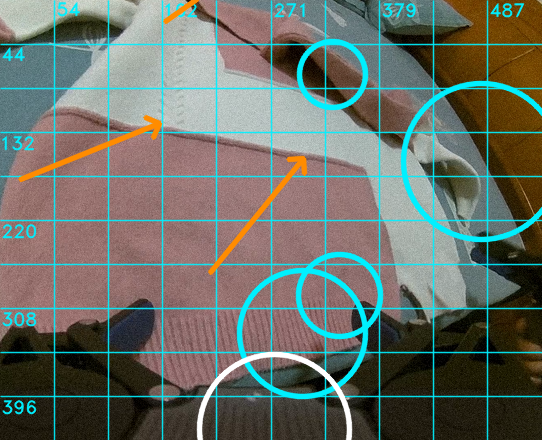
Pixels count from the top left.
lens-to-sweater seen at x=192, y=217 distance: 16.7 cm
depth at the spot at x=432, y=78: 92.2 cm
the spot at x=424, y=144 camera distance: 41.6 cm
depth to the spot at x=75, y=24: 18.4 cm
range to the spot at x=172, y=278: 14.5 cm
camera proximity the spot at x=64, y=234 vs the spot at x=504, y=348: the spot at x=504, y=348
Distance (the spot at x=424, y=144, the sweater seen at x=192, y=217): 39.4 cm
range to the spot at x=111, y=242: 13.6 cm
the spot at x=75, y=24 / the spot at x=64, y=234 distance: 20.6 cm
